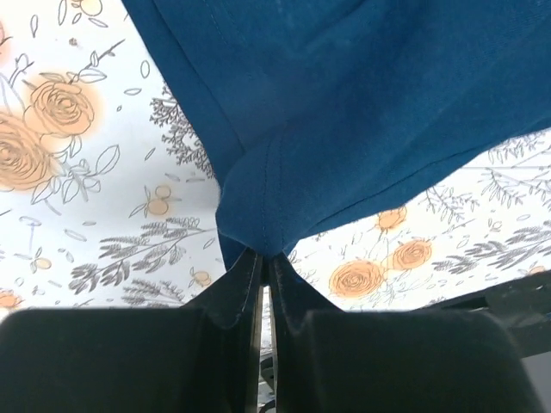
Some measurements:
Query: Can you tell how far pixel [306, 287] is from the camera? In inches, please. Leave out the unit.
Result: 3.7
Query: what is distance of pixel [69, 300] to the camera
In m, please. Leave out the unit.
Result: 0.233
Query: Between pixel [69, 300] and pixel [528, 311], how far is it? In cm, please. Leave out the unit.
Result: 35.8
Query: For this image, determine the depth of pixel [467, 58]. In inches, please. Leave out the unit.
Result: 5.9
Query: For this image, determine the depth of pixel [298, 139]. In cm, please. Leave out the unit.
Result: 17.3
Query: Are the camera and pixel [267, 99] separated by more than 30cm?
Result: No.
